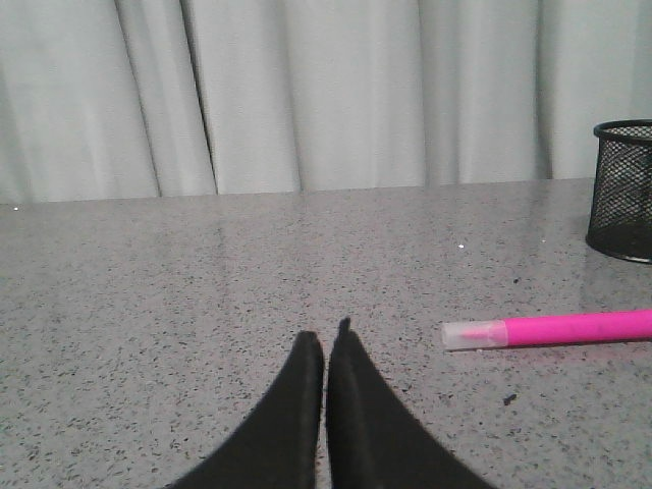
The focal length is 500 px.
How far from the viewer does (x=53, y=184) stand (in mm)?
642

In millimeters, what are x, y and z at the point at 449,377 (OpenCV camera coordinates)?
(66, 82, 270)

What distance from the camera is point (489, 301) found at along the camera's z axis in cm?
34.4

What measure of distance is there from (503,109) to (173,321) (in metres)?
0.450

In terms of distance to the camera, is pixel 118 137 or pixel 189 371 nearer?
pixel 189 371

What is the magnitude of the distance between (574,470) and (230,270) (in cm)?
28.2

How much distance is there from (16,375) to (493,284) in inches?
12.37

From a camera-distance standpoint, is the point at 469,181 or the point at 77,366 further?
the point at 469,181

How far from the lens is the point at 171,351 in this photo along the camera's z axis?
30.8cm

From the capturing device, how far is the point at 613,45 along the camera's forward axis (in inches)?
22.17

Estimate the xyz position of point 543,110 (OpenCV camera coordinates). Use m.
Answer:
(0.265, -0.139, 0.617)

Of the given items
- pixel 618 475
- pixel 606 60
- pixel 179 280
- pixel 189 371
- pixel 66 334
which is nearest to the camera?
pixel 618 475

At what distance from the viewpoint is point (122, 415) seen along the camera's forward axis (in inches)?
10.19

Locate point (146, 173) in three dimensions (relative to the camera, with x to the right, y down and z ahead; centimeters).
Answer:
(-22.5, -6.3, 63.0)

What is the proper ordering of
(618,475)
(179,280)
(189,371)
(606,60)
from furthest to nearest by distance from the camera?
(606,60), (179,280), (189,371), (618,475)

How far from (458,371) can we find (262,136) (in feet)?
1.347

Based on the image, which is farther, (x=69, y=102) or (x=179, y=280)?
(x=69, y=102)

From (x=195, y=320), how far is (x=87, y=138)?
1.230ft

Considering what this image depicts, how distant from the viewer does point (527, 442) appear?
225 mm

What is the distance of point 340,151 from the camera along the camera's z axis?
2.070 feet

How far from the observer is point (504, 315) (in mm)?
326

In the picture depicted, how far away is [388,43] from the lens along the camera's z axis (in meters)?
0.556

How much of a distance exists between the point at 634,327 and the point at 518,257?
129mm
